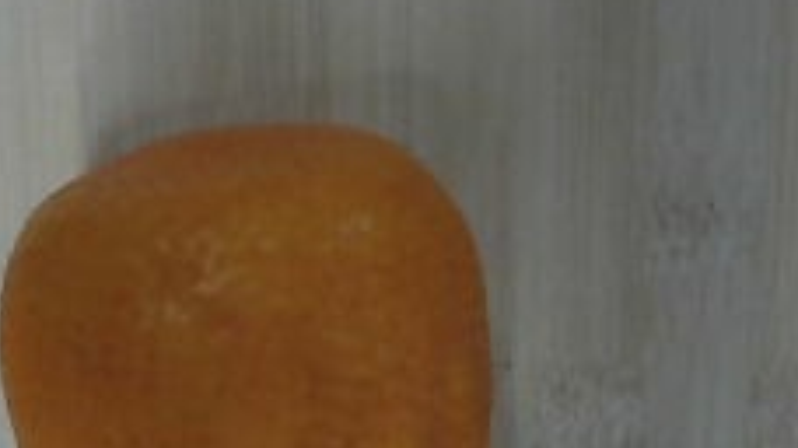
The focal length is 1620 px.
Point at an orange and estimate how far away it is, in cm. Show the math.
Position in the image: (250, 376)
Edges: (10, 401), (491, 357)
Span in the image = sqrt((491 - 10)**2 + (401 - 357)**2) = 483 px
Physical span ~ 6.8 cm
Distance from the camera = focal length * physical span / span in the image = 1620 * 6.8 / 483 = 22.8 cm
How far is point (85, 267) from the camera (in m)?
0.22
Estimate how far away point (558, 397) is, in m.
0.28
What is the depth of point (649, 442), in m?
0.29
